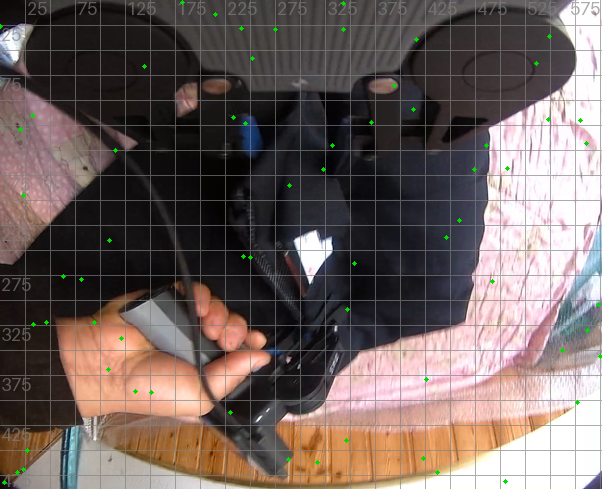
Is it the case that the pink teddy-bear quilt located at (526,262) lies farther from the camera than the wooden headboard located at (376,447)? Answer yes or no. no
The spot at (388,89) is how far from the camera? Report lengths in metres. 0.060 m
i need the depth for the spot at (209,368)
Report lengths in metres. 0.175 m
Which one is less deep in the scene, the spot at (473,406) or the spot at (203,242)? the spot at (203,242)
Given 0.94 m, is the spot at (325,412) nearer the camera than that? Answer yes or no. yes
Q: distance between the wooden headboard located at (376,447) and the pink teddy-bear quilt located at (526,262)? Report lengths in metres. 0.473 m
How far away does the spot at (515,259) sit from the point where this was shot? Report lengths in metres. 0.267 m
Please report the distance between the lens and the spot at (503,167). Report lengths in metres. 0.195 m
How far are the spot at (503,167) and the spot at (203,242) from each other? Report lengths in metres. 0.280 m
